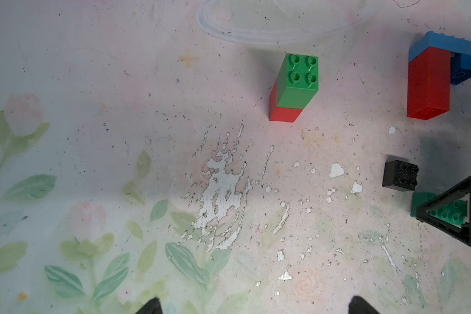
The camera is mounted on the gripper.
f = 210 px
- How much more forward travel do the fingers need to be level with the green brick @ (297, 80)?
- 14.7 centimeters
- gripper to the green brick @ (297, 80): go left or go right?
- Right
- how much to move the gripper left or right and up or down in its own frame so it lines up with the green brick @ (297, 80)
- Right: 3.9 centimeters, up: 7.9 centimeters
